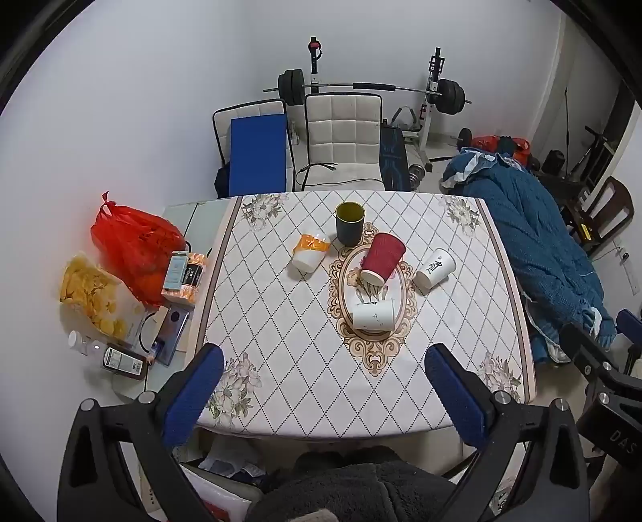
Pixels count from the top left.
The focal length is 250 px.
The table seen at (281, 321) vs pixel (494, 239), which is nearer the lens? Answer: the table seen at (281, 321)
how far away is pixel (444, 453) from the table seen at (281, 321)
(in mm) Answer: about 1104 millimetres
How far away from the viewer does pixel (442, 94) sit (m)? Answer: about 1.42 metres
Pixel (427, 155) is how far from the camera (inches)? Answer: about 80 inches
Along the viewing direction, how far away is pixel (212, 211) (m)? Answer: about 0.76 metres
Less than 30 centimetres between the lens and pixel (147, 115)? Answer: no
